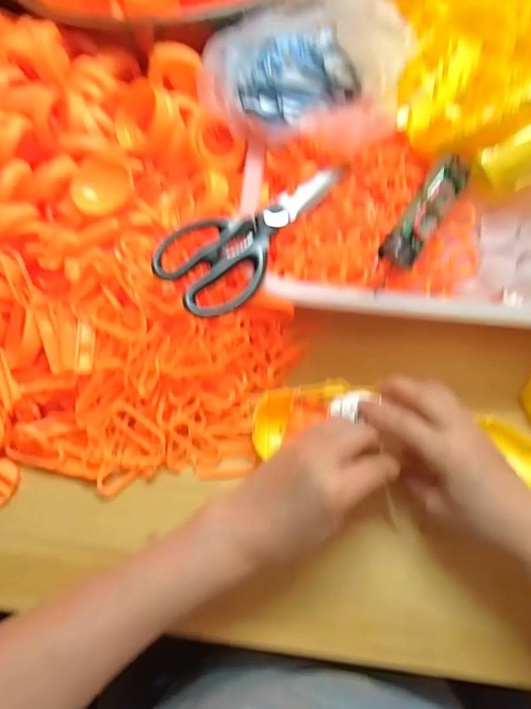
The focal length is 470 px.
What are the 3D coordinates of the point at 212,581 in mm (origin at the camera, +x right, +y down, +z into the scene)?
(-37, 160, 351)

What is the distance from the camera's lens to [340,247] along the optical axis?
393 mm

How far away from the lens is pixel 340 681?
0.373 metres

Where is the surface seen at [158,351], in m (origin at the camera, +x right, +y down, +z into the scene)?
(-0.091, -0.003, 0.413)

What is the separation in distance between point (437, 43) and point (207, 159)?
237mm

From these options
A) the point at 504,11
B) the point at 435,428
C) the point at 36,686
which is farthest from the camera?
the point at 504,11

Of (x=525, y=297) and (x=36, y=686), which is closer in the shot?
(x=36, y=686)

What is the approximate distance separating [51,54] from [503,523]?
0.549 metres

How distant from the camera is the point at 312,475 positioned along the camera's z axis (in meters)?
0.331

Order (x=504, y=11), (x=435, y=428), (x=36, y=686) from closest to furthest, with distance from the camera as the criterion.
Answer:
(x=36, y=686) → (x=435, y=428) → (x=504, y=11)

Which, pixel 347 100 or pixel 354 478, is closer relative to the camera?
pixel 354 478

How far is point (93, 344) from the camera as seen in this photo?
1.366ft

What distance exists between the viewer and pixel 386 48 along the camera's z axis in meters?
0.383

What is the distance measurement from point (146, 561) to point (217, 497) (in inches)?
2.53

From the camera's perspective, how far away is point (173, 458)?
0.427 metres

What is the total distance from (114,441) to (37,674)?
0.170 metres

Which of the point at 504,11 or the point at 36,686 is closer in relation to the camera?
the point at 36,686

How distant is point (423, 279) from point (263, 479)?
8.36 inches

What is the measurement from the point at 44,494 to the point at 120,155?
309 mm

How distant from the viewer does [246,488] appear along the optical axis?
35.6cm

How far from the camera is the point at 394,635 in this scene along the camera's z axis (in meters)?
0.386

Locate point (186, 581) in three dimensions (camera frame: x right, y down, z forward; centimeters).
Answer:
(-5.4, 15.8, 34.8)

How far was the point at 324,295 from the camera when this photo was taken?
0.403m
